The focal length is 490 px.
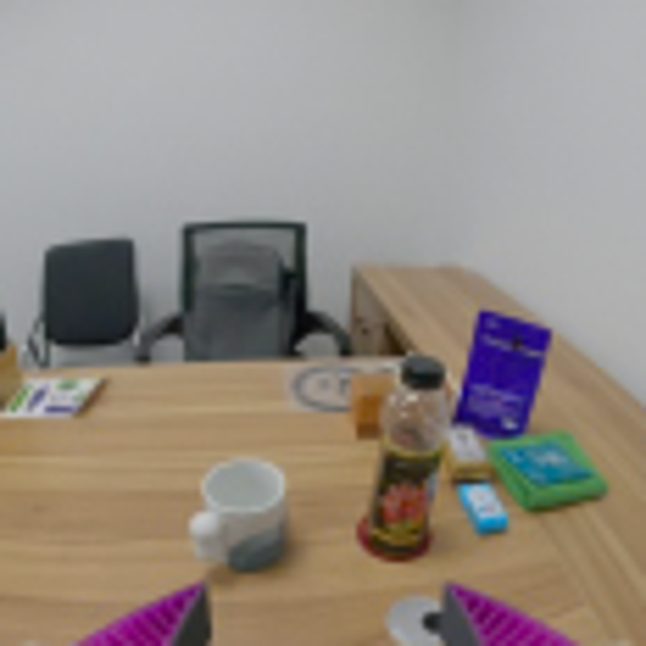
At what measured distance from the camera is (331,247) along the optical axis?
1.982 meters

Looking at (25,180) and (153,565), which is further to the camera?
(25,180)

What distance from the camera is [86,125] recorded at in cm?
164.7

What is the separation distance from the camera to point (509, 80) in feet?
4.660

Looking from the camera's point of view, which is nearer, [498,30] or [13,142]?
[498,30]

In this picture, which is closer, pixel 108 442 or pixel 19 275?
pixel 108 442

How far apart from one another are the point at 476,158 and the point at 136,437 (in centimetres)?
154.8

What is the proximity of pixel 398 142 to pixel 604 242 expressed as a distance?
102.8 centimetres

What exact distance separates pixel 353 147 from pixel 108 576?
1753 millimetres

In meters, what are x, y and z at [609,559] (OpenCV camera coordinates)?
(0.370, 0.286, 0.487)

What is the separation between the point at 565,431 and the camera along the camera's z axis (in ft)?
2.356

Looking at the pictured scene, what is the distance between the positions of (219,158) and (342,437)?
1.411 m

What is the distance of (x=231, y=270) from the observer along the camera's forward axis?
150.6 cm

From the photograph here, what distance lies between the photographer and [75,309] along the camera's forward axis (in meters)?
1.659

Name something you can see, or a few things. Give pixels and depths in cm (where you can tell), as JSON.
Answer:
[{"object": "teal box", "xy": [548, 476], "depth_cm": 60.3}, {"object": "purple stand-up card", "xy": [509, 364], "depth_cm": 72.4}, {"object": "round white disc", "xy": [420, 626], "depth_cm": 41.0}, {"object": "white mug", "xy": [236, 509]}, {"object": "wooden table", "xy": [41, 542], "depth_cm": 47.2}]

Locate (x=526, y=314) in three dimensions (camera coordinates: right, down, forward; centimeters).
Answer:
(60.7, -4.3, 137.9)

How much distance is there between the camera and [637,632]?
14.74 inches

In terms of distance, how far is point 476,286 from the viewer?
1.603 meters
